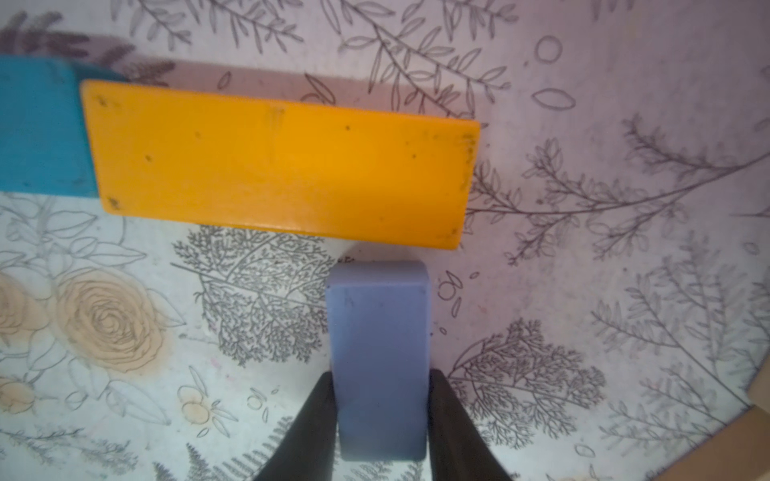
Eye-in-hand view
Query: I need the distance from the fingertips to the light blue block at <378, 294>. Give it in inches. Reply in plain English.
Result: The gap is 1.6 inches.
